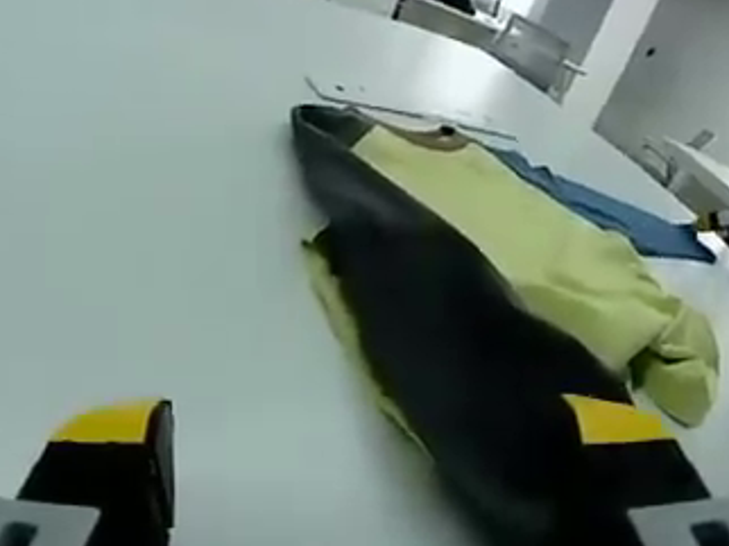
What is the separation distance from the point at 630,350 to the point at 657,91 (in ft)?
16.980

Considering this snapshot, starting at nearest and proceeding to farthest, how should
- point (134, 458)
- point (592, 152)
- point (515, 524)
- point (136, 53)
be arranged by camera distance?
point (134, 458) < point (515, 524) < point (136, 53) < point (592, 152)

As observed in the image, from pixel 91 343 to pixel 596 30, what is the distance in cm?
445.5

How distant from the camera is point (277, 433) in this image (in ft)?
0.543

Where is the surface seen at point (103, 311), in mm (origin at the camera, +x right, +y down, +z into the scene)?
(-103, 18, 170)

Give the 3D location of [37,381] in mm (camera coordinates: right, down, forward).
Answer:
(-112, 42, 135)

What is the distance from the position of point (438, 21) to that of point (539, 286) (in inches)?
111.46

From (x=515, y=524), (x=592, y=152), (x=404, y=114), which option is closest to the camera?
(x=515, y=524)

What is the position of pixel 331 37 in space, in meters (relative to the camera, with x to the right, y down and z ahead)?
(-0.048, -0.344, 0.641)

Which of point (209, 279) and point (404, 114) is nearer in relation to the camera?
point (209, 279)

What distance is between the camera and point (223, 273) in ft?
0.704

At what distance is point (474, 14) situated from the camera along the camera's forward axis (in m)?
2.625

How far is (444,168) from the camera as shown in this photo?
38.1cm

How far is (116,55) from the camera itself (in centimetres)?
34.1

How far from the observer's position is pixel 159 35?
411mm

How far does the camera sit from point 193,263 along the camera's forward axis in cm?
21.2

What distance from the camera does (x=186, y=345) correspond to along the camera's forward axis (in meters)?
0.177

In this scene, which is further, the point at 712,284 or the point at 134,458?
the point at 712,284

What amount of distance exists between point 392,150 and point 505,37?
2.892 metres

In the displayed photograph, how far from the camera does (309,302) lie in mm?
223

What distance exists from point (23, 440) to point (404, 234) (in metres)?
0.195

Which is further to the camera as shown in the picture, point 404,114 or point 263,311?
point 404,114

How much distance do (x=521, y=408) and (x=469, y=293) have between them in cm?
6.4
